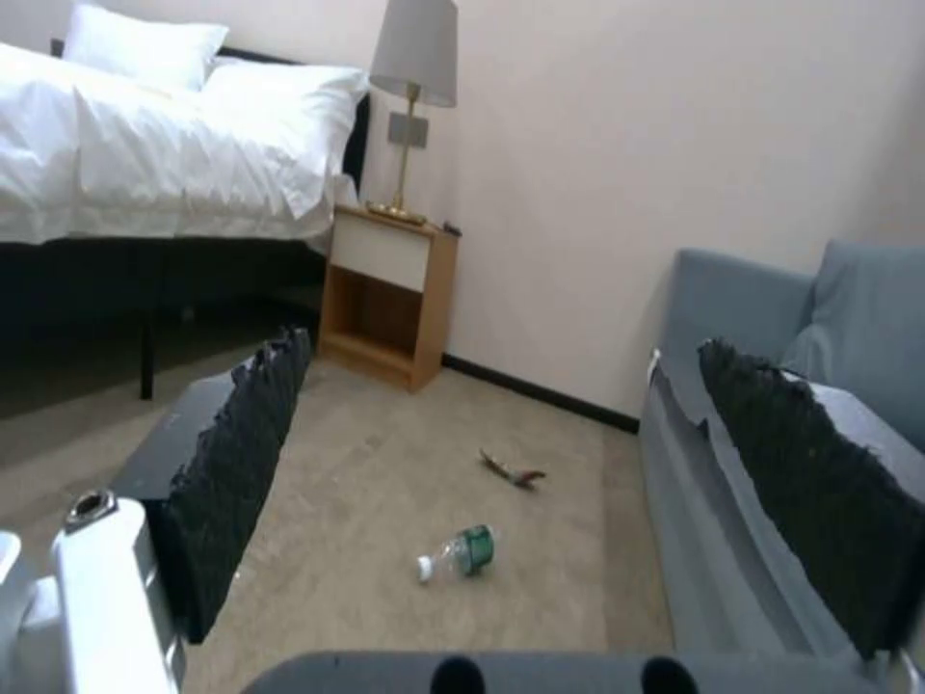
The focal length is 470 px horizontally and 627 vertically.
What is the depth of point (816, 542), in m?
0.087
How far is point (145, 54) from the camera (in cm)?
196.3
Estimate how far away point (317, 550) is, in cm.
86.4
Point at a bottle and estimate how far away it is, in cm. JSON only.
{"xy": [461, 552], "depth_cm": 89.6}
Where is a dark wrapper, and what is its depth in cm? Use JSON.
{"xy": [514, 472], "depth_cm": 126.3}
